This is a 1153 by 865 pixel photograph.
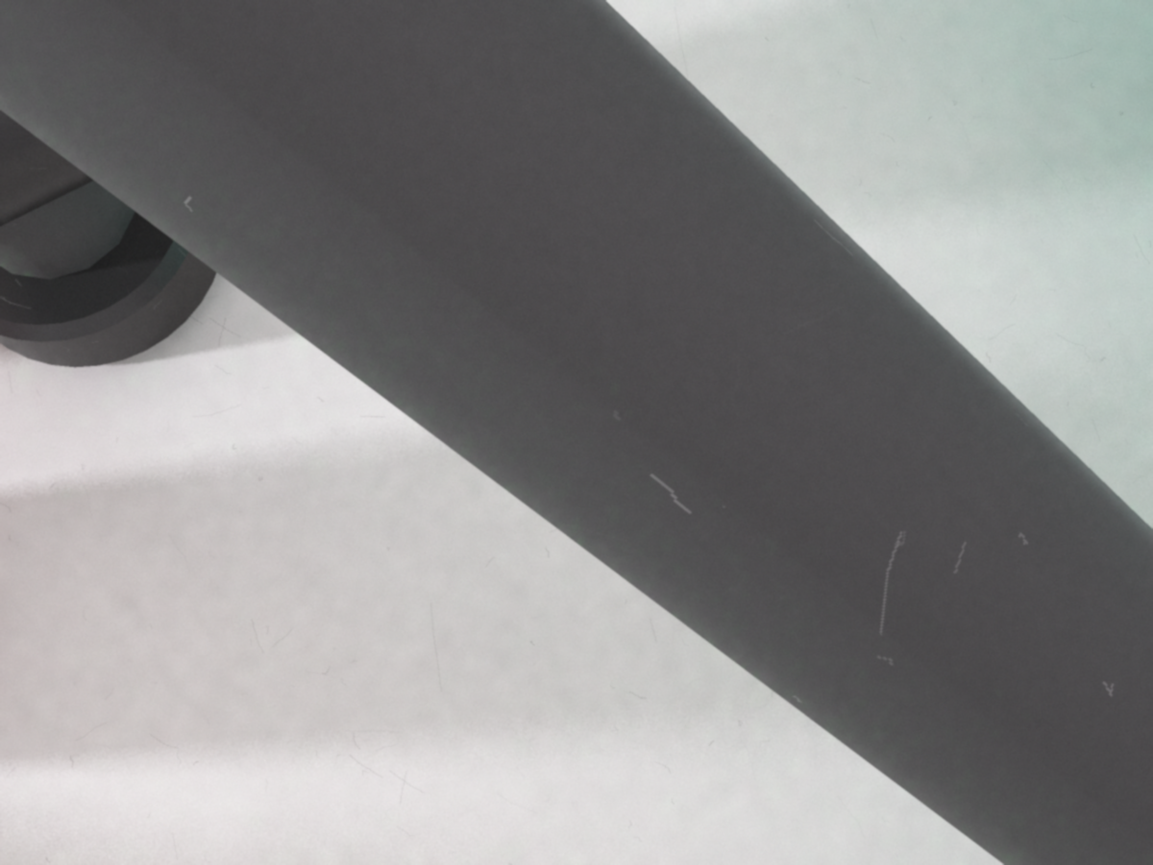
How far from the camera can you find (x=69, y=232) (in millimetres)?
362

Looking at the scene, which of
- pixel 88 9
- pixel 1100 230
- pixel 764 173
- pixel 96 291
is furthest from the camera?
pixel 1100 230

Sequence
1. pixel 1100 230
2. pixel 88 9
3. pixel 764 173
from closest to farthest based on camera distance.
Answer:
pixel 88 9 < pixel 764 173 < pixel 1100 230

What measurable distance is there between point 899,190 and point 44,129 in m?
0.34

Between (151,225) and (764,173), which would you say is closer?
(764,173)

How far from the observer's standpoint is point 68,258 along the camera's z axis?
373 millimetres

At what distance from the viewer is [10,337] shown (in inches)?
15.03

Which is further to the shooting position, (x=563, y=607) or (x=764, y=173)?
(x=563, y=607)

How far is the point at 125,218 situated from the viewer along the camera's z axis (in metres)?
0.38

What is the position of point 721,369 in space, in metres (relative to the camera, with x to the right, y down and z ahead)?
(0.015, -0.007, 0.136)

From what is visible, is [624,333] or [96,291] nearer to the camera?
[624,333]

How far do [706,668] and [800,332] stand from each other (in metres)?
0.27

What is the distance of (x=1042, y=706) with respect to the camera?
15.9cm

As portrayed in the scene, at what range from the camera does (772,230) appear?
0.14 m

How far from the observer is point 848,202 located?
1.397ft

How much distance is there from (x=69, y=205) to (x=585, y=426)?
0.866ft

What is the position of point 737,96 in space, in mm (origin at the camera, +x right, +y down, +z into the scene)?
(55, -114, 435)

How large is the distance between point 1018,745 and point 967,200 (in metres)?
0.30

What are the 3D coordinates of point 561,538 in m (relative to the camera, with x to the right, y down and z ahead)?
(-0.005, 0.033, 0.399)

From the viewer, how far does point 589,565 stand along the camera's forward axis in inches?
15.65

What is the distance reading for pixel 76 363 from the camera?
15.91 inches

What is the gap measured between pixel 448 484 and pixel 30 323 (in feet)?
0.44
